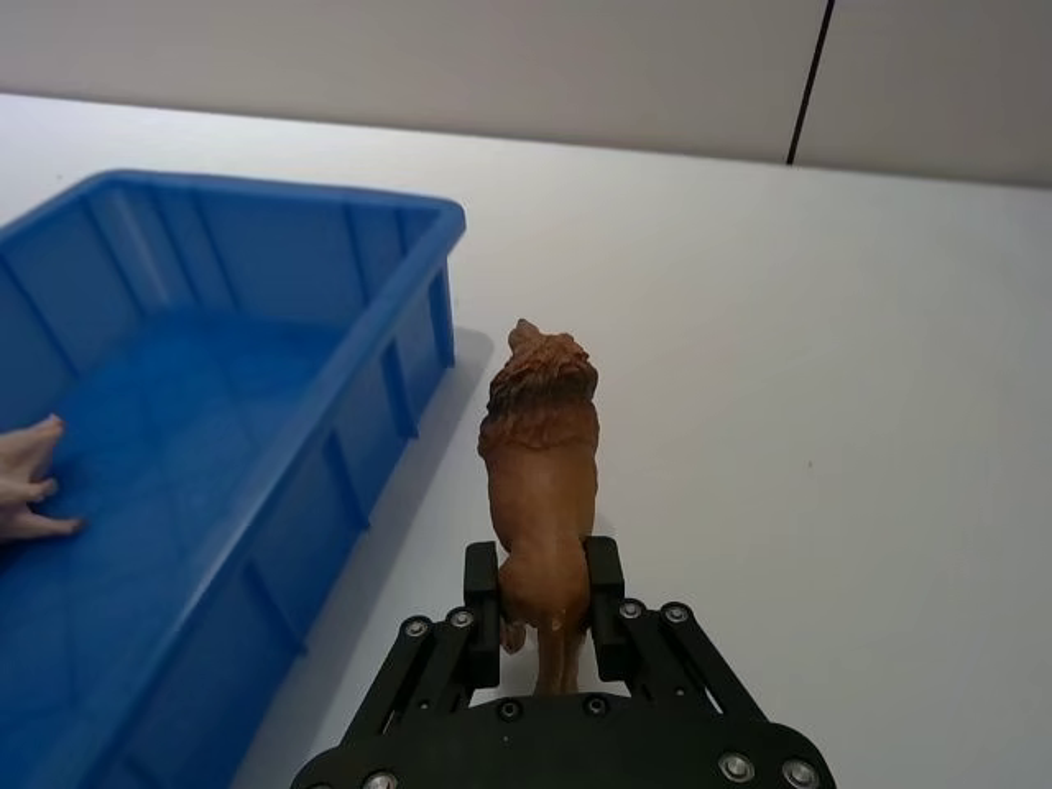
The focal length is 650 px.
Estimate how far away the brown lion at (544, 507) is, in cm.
17.0
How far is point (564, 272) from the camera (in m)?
0.352
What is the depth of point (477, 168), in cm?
43.7
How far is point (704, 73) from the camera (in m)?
0.426
